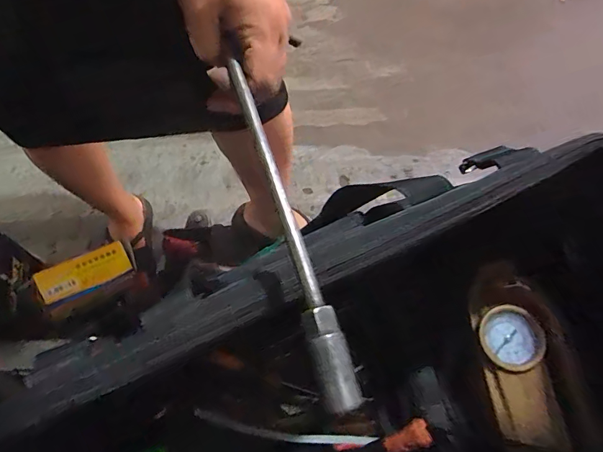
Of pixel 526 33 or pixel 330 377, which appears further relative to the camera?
pixel 526 33

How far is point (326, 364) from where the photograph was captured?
0.657ft

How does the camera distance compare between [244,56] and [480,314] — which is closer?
[244,56]

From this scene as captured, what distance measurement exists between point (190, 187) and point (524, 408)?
814 millimetres

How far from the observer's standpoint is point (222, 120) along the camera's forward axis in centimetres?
61.8

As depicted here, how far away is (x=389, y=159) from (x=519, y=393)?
28.52 inches

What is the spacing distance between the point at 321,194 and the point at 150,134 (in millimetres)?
510

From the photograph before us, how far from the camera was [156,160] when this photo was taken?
1016mm

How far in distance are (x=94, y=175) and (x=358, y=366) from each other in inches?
21.35

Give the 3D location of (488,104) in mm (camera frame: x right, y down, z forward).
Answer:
(564, -370, 1301)

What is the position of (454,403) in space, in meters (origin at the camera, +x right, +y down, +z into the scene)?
(0.144, 0.169, 0.404)

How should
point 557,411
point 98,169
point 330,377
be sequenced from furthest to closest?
point 98,169 > point 557,411 > point 330,377

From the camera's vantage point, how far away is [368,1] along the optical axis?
1.480 meters

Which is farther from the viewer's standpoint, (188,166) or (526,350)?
(188,166)

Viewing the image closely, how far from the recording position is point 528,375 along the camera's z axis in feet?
1.214

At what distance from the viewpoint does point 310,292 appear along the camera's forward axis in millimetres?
214

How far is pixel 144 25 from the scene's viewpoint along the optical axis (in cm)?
57.7

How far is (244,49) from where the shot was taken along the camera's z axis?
0.264m

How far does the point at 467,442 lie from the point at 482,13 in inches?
57.11

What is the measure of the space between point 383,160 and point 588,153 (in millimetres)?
727

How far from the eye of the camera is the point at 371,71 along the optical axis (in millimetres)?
1184

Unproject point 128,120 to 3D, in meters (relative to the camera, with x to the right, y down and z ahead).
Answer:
(-0.269, -0.164, 0.621)

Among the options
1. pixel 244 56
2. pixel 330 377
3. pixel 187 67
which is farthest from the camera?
pixel 187 67
